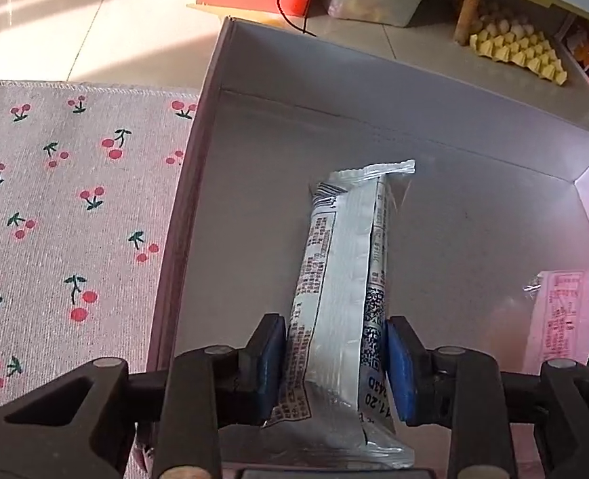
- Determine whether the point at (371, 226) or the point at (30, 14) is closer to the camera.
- the point at (371, 226)
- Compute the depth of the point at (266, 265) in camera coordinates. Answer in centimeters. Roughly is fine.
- 20 centimetres
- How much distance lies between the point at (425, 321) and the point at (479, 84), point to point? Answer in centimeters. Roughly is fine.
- 91 centimetres
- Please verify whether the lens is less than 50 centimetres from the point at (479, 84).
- no
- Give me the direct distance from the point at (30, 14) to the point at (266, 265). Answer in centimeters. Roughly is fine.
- 85 centimetres
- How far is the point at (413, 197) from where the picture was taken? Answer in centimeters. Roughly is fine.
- 25 centimetres
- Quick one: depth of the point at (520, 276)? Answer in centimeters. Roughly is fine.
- 24 centimetres
